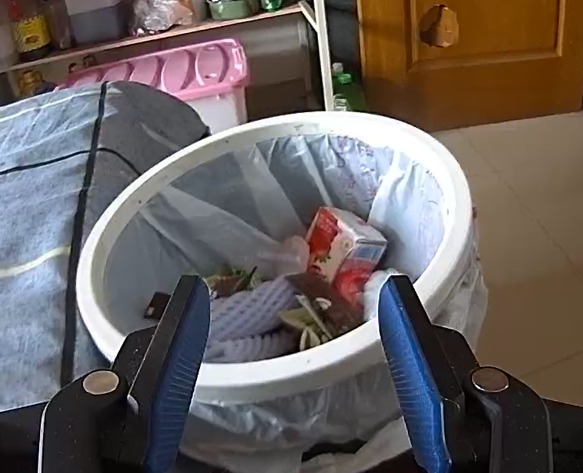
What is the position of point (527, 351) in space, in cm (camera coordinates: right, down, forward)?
(41.9, 21.6, 77.8)

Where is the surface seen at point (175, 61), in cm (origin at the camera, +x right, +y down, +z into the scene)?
(-30.8, -45.4, 118.6)

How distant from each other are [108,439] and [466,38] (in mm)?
1384

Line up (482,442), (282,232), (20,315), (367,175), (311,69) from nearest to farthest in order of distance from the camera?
(482,442)
(20,315)
(367,175)
(282,232)
(311,69)

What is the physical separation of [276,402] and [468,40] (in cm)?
128.0

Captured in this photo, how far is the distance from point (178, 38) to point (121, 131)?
972 mm

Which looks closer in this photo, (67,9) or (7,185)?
(7,185)

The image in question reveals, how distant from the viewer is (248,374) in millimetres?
196

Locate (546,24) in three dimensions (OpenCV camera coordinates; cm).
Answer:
(76.9, -60.7, 119.5)

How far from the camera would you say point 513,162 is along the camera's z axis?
1.214 m

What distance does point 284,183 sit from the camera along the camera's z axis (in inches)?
15.60

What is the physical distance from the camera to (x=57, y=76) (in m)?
1.335

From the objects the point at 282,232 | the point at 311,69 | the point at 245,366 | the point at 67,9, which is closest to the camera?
the point at 245,366

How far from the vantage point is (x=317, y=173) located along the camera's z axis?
38.8 centimetres

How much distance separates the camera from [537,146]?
1.262 meters

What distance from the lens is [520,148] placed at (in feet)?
4.154

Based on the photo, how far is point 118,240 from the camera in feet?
1.048

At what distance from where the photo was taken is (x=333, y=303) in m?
0.322

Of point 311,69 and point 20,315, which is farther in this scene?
point 311,69

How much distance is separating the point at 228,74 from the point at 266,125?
2.518 feet

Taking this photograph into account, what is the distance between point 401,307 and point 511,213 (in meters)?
1.082

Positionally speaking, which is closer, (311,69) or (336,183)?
(336,183)

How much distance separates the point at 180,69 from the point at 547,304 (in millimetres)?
999
